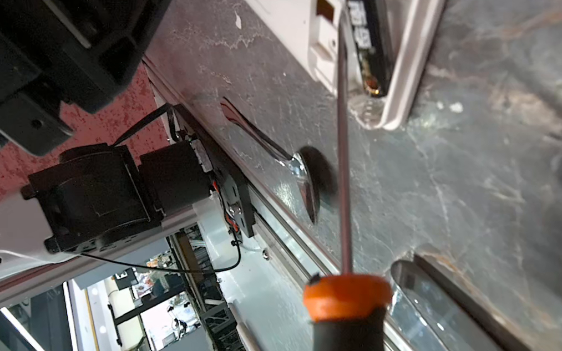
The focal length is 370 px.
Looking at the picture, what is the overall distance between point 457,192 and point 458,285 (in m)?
0.036

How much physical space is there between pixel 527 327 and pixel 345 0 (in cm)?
10.4

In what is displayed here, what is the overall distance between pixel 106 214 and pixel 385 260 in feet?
0.878

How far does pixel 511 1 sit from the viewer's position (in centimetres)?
7.7

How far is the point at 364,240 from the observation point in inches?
7.00

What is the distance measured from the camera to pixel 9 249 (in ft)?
1.117

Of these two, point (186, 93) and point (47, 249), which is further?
point (186, 93)

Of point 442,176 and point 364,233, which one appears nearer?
point 442,176

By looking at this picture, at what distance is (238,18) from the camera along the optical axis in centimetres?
22.4

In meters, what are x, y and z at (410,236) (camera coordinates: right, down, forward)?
(0.052, 0.023, 0.141)

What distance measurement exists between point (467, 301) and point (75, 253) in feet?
1.104

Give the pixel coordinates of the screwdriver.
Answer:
(345, 314)

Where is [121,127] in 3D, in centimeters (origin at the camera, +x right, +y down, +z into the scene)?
(-25.9, -7.2, 68.8)

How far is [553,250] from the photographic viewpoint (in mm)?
85

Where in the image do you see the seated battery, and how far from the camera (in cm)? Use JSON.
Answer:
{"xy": [364, 9], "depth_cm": 9.8}

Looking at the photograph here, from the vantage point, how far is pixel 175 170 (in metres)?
0.391

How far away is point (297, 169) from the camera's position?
0.209 m

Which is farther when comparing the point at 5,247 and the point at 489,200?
the point at 5,247

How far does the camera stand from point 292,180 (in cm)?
23.9
